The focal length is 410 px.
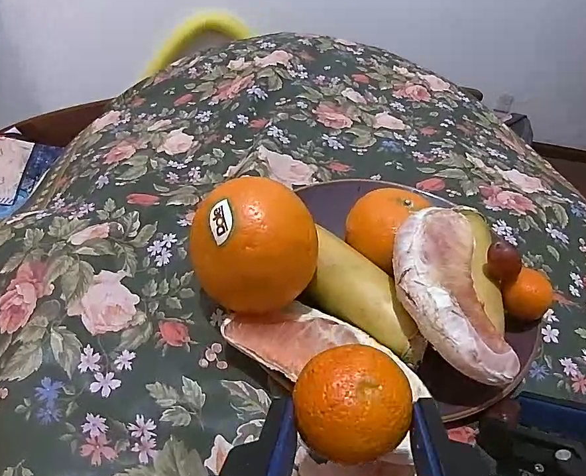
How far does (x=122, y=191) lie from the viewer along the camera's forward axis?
1.074 feet

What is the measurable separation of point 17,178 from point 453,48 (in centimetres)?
154.5

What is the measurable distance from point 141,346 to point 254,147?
0.753 ft

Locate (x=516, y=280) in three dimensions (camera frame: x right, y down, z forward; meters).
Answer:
(0.127, 0.021, 0.207)

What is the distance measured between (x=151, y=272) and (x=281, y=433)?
0.176 metres

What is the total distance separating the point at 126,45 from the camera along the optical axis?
126.8 cm

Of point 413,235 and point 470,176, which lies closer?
point 413,235

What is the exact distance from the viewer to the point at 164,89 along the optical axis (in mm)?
573

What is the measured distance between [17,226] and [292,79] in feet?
1.261

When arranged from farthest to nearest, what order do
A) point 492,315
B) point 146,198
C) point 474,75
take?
1. point 474,75
2. point 146,198
3. point 492,315

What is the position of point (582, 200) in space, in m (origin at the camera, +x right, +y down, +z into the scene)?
(0.338, -0.059, 0.397)

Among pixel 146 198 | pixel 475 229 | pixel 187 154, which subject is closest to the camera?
pixel 475 229

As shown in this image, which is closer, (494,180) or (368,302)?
(368,302)

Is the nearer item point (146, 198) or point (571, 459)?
point (571, 459)

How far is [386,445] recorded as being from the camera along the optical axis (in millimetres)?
101

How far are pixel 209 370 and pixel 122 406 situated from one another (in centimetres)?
4.8

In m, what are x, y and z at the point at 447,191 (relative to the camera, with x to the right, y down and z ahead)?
(0.134, -0.044, 0.341)

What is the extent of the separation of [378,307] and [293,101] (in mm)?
345

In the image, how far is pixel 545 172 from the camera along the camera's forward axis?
1.488ft

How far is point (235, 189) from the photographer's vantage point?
187 millimetres

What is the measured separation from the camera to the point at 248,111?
45.9cm

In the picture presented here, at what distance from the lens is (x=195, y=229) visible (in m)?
0.193

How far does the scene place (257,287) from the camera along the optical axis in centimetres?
18.4
